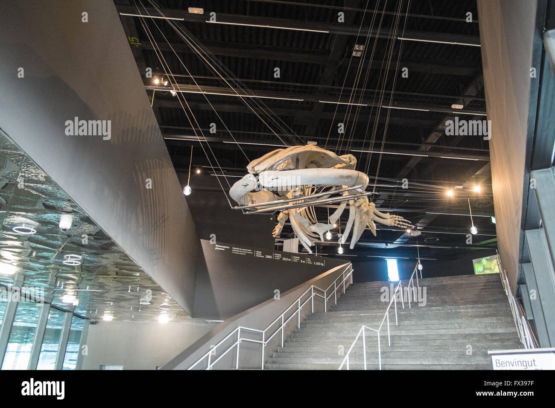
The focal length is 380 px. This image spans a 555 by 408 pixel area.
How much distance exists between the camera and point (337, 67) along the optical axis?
799 centimetres

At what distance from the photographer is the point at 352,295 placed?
11891 millimetres

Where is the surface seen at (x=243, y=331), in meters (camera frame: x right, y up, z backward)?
(-0.62, -2.36, -7.08)

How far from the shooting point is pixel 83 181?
3625 millimetres

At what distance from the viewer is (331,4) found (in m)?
7.05

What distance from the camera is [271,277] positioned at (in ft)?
39.5

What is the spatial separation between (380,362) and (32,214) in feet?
17.4

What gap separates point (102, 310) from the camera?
9938mm

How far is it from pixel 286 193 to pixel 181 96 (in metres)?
4.16

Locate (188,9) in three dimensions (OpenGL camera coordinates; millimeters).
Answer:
(-1480, 3234, -6355)

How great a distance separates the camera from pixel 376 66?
7.96m

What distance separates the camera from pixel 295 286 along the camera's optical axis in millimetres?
12539

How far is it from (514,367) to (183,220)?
24.4ft

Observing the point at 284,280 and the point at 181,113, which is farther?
the point at 284,280

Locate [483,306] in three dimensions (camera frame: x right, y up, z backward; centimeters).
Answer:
(428, -214, -796)

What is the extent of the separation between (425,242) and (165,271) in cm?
1727

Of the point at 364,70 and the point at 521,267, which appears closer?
the point at 521,267

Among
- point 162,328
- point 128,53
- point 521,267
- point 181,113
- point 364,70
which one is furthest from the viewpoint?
point 162,328

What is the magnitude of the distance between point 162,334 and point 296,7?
32.8ft

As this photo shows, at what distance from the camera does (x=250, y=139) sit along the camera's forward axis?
34.1 ft

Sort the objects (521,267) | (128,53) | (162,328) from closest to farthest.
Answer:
(128,53) < (521,267) < (162,328)

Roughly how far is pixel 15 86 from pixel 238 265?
31.1ft

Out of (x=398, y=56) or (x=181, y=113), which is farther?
(x=181, y=113)
